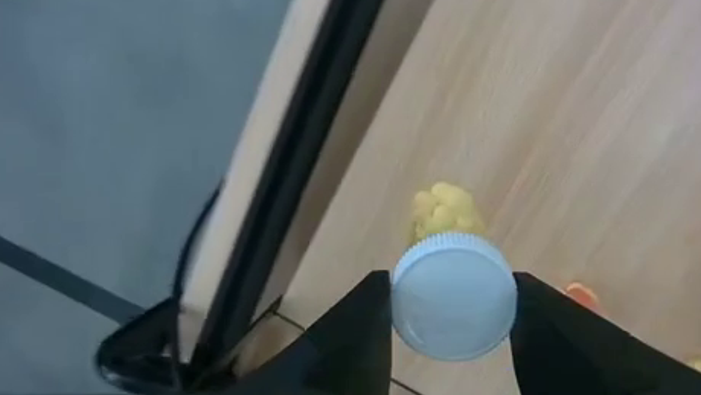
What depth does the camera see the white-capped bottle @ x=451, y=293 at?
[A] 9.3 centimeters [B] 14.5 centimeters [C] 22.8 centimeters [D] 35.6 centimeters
A
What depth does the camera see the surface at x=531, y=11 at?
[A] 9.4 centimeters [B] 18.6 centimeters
B
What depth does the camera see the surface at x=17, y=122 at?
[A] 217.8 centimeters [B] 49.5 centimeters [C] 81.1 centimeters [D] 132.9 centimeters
D
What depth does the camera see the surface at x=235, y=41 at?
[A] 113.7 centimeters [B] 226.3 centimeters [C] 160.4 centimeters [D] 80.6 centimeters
A
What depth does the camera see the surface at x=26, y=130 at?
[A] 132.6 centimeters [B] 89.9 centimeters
A
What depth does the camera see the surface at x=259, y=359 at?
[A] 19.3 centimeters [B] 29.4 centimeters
B
